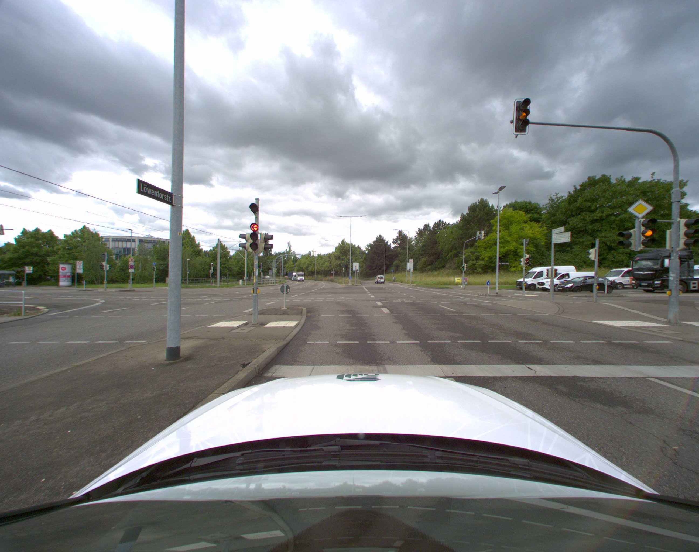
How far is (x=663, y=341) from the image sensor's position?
5.78 metres

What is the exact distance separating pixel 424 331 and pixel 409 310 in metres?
4.38

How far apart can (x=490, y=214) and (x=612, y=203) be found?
56.3ft

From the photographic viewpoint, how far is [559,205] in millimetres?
52704

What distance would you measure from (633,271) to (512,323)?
25.4 meters

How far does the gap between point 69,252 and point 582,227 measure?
94654 millimetres

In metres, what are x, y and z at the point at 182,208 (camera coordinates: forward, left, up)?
(4.42, 2.90, 1.10)

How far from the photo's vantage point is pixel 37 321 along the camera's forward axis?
9.39 m

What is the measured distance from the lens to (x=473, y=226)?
51.6m

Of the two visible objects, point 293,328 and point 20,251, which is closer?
point 293,328

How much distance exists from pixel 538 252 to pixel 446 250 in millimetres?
18115

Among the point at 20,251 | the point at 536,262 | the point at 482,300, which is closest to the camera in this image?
the point at 482,300

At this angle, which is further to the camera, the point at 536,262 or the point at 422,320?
the point at 536,262

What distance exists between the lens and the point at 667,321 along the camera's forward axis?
316 inches

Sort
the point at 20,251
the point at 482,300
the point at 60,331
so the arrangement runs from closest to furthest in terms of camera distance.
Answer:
1. the point at 60,331
2. the point at 482,300
3. the point at 20,251

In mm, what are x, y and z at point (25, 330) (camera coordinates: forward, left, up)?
(7749, 9749, -1631)

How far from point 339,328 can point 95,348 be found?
220 inches

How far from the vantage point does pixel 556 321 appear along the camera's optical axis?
28.0 feet

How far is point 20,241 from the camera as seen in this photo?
50787 mm

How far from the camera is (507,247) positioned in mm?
44630

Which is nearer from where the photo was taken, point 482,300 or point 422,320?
point 422,320

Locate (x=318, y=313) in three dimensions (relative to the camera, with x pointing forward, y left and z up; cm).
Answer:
(1064, 146, -156)

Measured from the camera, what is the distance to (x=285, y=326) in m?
7.72
